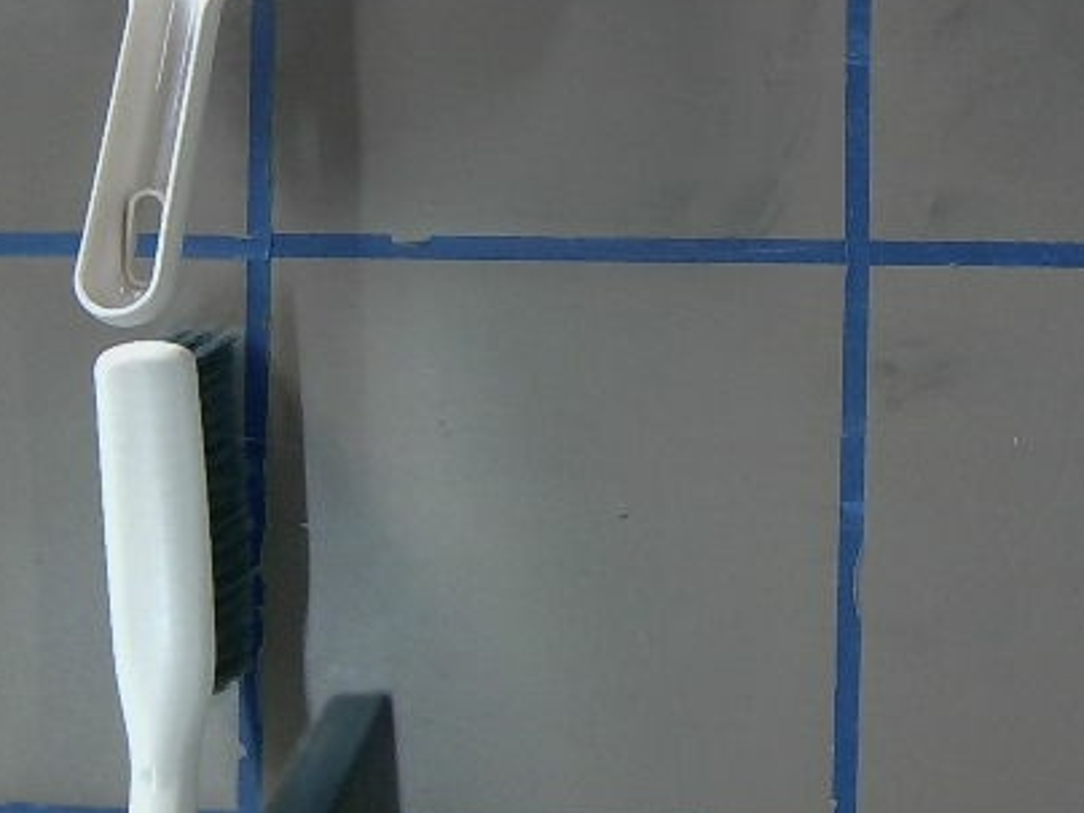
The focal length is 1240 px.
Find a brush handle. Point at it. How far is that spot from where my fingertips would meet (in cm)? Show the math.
Where the fingertips would meet: at (770, 723), depth ~ 16.0 cm
Brush handle: at (143, 379), depth ~ 45.2 cm
Forward = object depth - fingertip depth = 45.2 - 16.0 = 29.2 cm
Right of the fingertips ~ -20.9 cm
Down from the fingertips ~ -1.5 cm
Distance = sqrt(forward**2 + right**2 + down**2) = sqrt(29.2**2 + (-20.9)**2 + (-1.5)**2) = 35.9 cm
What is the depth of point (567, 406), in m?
0.505
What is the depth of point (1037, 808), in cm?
50.1
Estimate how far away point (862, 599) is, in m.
0.502
